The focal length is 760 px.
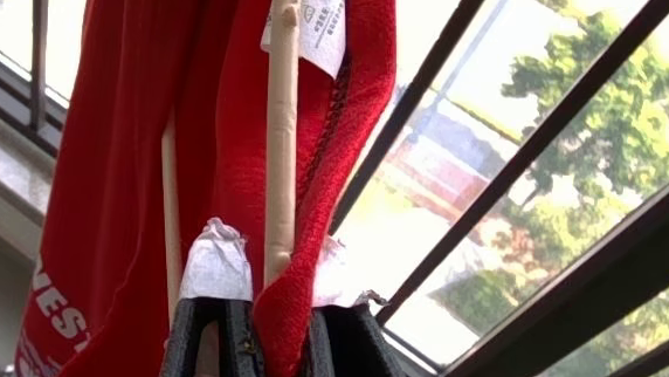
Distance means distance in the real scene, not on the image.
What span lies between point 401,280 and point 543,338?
22.1 centimetres

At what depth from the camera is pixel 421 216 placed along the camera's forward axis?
1.03 m

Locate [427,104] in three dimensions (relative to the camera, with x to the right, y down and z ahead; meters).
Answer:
(0.104, -0.095, 0.934)

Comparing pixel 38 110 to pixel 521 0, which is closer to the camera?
pixel 521 0

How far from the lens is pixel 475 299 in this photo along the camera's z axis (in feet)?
3.47

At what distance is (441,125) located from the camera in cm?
94.1

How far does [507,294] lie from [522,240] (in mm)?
100

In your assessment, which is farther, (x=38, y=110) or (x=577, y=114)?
(x=38, y=110)

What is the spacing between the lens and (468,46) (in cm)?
86.3

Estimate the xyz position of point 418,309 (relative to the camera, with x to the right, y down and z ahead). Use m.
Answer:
(0.118, 0.177, 1.120)

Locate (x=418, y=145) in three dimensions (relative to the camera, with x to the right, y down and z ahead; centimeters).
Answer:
(9.8, -5.0, 97.5)

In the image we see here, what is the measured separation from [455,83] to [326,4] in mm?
788

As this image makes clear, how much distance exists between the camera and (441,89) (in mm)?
911

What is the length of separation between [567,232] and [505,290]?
14.0 centimetres

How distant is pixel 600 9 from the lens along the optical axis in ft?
2.52

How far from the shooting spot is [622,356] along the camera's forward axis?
3.091 feet

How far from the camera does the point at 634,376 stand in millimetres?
896

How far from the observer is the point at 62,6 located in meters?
1.15

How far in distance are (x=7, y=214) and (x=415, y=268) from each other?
2.397 ft

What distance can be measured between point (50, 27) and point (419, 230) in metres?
0.66
